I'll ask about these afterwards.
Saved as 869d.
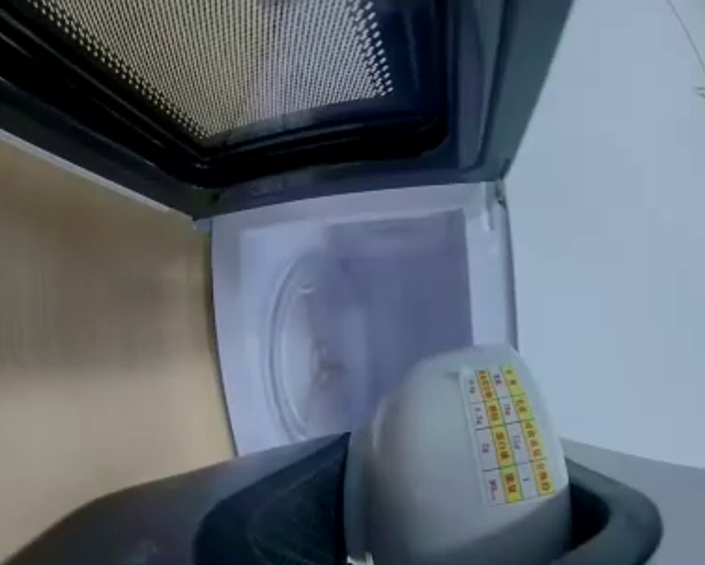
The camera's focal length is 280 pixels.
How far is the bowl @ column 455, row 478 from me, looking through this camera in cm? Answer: 5.6 centimeters
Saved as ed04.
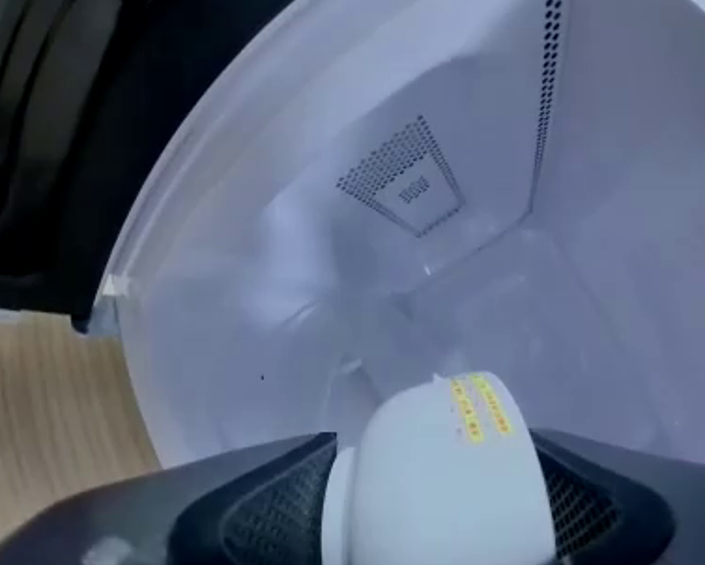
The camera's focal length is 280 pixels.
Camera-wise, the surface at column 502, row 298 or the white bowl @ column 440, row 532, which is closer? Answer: the white bowl @ column 440, row 532
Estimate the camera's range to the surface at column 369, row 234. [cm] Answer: 19.6 centimeters
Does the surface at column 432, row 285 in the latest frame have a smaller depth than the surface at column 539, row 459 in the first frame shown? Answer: nope
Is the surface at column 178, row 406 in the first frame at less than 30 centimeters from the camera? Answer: yep
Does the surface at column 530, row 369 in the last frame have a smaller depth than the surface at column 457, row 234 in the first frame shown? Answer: nope
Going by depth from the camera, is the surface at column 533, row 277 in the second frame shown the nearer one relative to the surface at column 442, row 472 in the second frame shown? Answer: nope
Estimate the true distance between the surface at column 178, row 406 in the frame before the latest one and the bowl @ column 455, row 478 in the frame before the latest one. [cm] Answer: 19.9 centimeters
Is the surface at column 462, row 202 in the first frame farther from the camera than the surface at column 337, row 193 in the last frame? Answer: yep
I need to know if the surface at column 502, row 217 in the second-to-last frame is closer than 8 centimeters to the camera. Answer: nope
